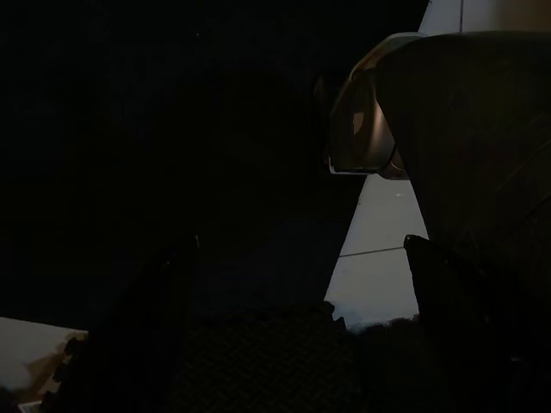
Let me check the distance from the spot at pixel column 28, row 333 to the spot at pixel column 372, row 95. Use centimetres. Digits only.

49.9

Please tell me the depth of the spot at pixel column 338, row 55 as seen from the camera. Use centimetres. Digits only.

39.1

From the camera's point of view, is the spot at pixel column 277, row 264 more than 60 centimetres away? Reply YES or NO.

NO.

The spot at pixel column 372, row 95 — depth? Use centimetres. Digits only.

21.8

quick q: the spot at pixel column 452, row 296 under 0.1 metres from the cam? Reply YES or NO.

YES.

